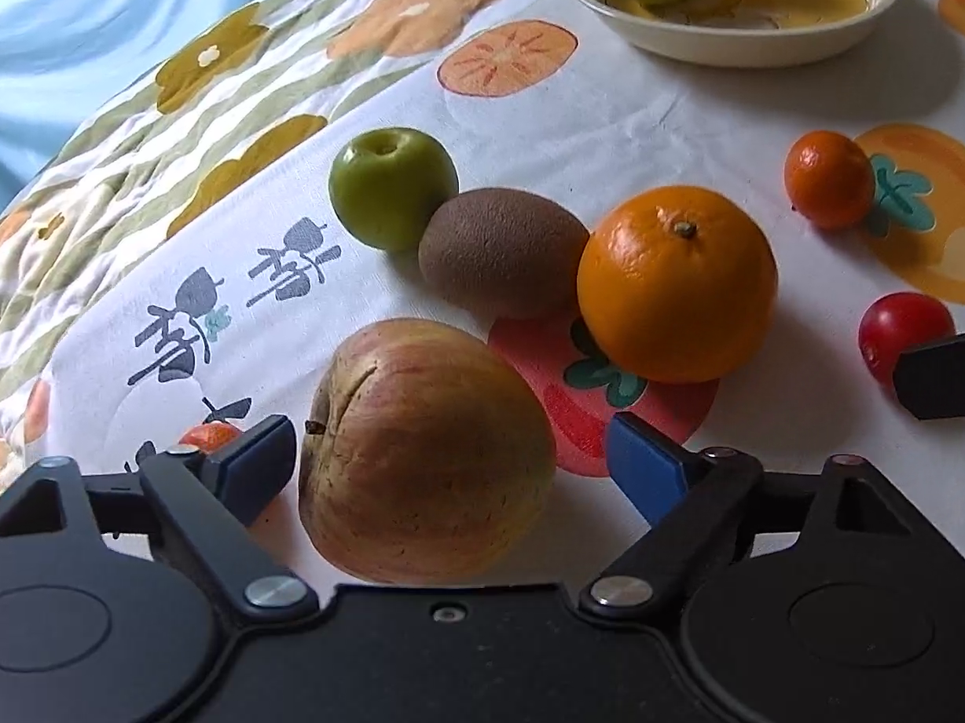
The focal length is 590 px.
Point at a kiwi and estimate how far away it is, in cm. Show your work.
Position in the image: (503, 251)
Endpoints: (488, 319), (513, 188)
Size in pixels = sqrt((513 - 488)^2 + (319 - 188)^2) = 133 px
Real size ≈ 4.8 cm
Distance from the camera = focal length * real size / size in pixels = 590 * 4.8 / 133 = 21.3 cm
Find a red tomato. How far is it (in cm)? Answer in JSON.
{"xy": [904, 332], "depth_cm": 13.3}
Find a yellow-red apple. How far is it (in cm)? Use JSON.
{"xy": [424, 447], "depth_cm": 11.3}
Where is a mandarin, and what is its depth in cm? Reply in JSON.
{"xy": [829, 177], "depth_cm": 17.0}
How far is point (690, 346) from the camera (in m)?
0.150
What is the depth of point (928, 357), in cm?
11.0
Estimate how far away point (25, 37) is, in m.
1.094
